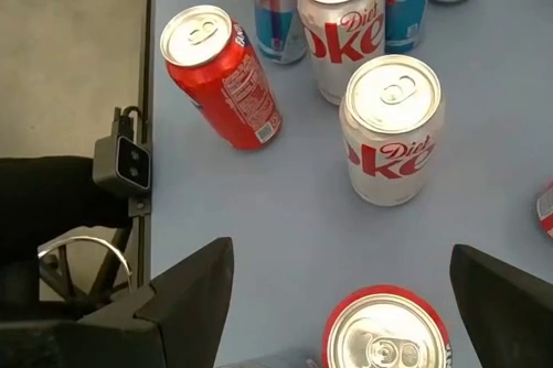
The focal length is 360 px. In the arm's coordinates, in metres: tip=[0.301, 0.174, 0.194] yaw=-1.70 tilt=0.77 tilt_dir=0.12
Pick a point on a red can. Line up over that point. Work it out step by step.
Red can: pixel (385, 347)
Going straight down, the gripper lands at: (371, 292)
Gap right in the image ≈ 0.005 m
Gap up in the image ≈ -0.026 m
Image right, in the arm's axes = (cos(yaw), sin(yaw)) = (cos(-1.70), sin(-1.70)) = (-0.129, -0.992)
Image up, in the arm's axes = (-sin(yaw), cos(yaw)) = (0.992, -0.129)
Move = gap right × image right + gap up × image up = 0.005 × (-0.129, -0.992) + (-0.026) × (0.992, -0.129) = (-0.026, -0.002) m
Target = tip + move = (0.301, 0.174) + (-0.026, -0.002) = (0.275, 0.172) m
Distance to move = √((-0.026)² + (-0.002)²) = 0.026 m
Already lined up (within 0.02 m)? 0.026 ≥ 0.02, so no
